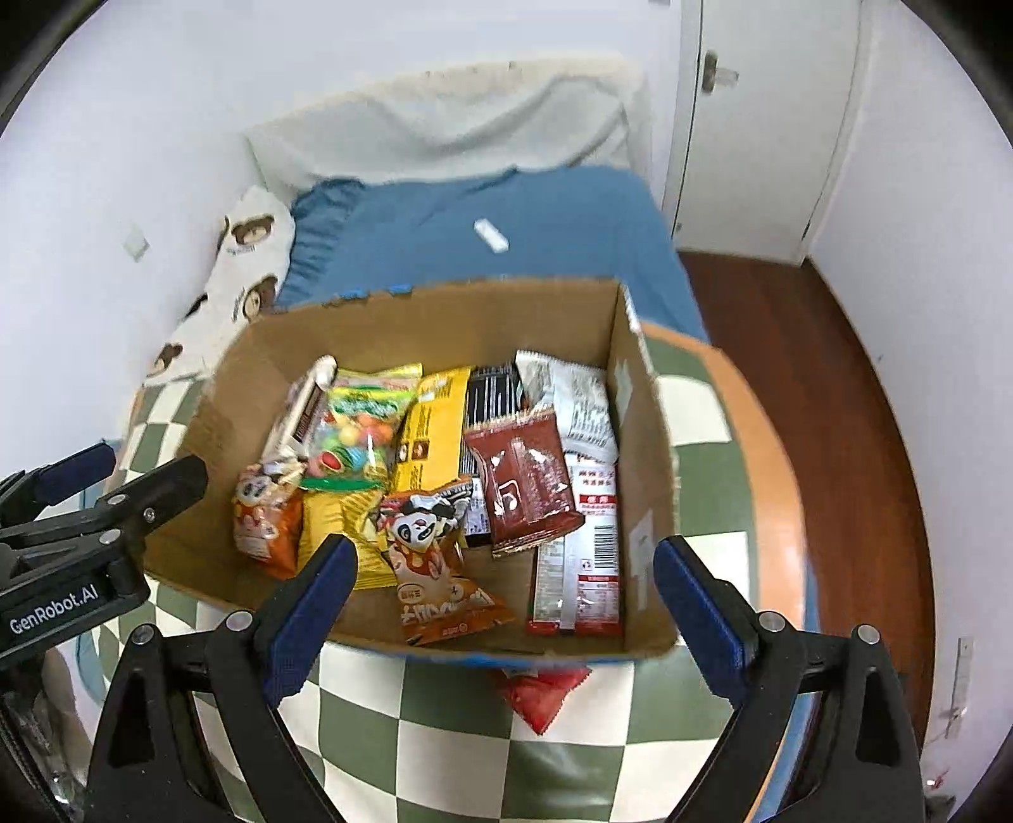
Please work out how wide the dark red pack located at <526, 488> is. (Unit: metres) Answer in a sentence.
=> It measures about 0.053 m.
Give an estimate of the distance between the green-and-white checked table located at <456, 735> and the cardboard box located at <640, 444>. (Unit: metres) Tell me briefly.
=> About 0.218 m.
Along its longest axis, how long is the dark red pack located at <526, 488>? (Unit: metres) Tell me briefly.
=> Around 0.084 m, longest side.
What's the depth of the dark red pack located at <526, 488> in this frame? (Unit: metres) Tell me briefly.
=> Estimated at 0.236 m.
